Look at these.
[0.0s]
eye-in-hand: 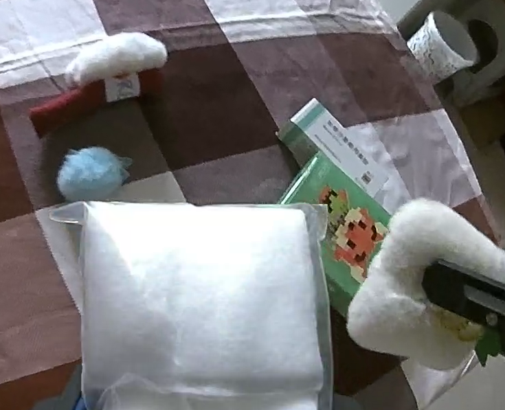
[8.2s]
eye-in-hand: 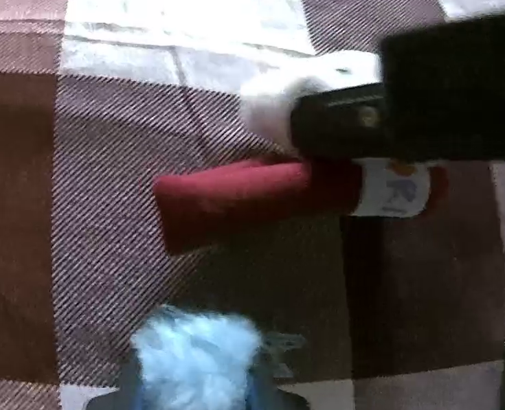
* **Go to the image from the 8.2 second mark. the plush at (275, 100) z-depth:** 13 cm
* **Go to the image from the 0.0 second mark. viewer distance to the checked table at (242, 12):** 39 cm
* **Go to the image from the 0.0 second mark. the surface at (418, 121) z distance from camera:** 44 cm
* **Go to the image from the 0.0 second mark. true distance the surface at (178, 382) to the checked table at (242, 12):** 38 cm
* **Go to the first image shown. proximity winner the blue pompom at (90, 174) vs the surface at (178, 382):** the surface at (178, 382)
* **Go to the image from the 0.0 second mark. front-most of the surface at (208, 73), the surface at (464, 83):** the surface at (208, 73)
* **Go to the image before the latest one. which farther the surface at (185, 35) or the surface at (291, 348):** the surface at (185, 35)
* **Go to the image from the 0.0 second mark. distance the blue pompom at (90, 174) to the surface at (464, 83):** 169 cm
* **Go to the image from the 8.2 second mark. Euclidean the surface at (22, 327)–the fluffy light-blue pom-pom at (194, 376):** 6 cm
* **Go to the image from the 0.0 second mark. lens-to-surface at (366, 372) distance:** 33 cm
